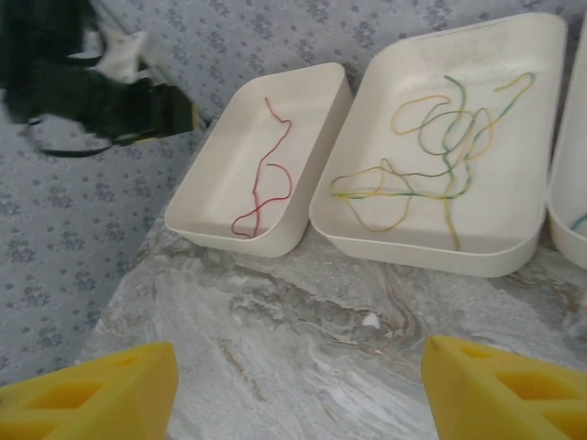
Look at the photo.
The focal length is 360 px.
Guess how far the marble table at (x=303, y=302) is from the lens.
approx. 486 millimeters

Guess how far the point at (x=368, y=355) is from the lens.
approx. 407 millimeters

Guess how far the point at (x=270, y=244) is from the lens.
approx. 501 millimeters

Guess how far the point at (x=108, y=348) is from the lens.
approx. 622 millimeters

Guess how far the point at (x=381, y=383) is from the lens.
approx. 385 millimeters

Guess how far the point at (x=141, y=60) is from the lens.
approx. 408 millimeters

